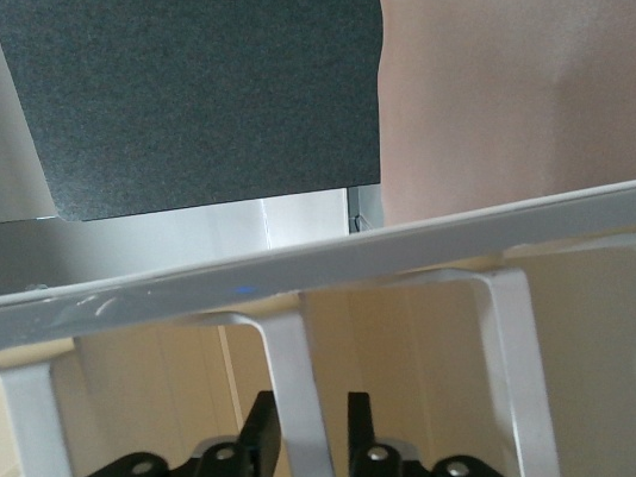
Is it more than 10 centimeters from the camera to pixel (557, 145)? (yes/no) yes
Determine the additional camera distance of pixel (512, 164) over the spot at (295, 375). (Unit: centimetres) 16.3 centimeters
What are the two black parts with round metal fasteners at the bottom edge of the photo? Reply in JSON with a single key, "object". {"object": "gripper fingers"}
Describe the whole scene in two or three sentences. A long pale grey bar crosses the view at a slant, with several curved strips coming down from it in front of a tan surface. Above the bar are a dark grey panel, a light grey area and a pinkish-beige surface on the right. Parts of a black gripper show at the bottom edge.
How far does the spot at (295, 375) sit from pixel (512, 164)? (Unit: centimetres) 22.4 centimeters
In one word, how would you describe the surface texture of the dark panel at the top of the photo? Speckled
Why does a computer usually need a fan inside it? The fan moves air through the computer to carry heat away from parts such as the processor.
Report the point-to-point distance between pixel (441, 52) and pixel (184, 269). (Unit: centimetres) 32.4 centimeters
